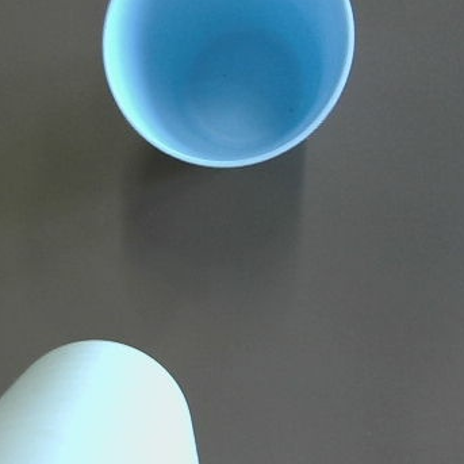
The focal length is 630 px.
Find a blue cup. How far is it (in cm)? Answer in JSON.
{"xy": [229, 25], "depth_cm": 26.4}
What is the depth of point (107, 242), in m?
0.284
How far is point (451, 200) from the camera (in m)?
0.252
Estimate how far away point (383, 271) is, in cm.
25.8
